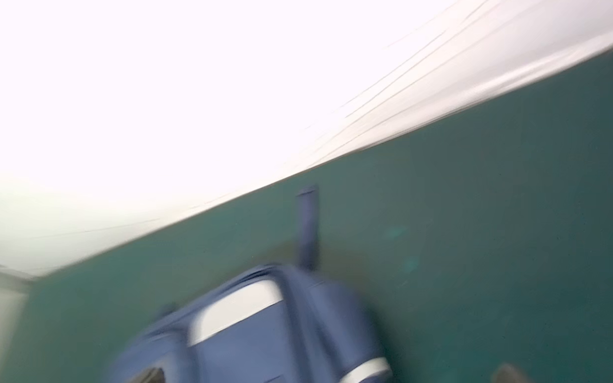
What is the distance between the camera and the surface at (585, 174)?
32.1cm.
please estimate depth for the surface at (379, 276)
37.8cm.
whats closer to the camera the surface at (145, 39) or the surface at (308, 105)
The surface at (145, 39).
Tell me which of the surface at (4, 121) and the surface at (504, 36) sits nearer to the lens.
The surface at (504, 36).
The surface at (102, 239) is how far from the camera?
68.5cm.
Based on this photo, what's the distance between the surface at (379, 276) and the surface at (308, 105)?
22.4cm.
